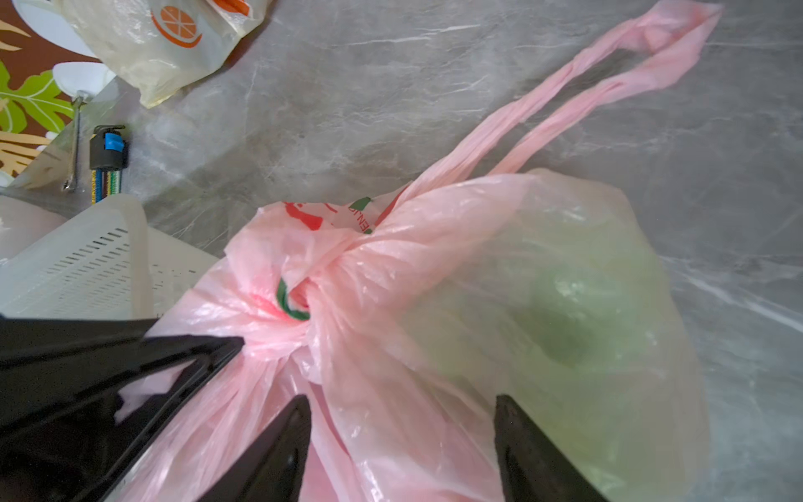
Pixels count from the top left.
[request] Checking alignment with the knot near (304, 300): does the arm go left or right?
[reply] left
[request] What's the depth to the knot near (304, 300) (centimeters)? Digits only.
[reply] 10.8
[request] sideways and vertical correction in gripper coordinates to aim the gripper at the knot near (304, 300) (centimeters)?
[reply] 3.7 to the left; 2.4 up
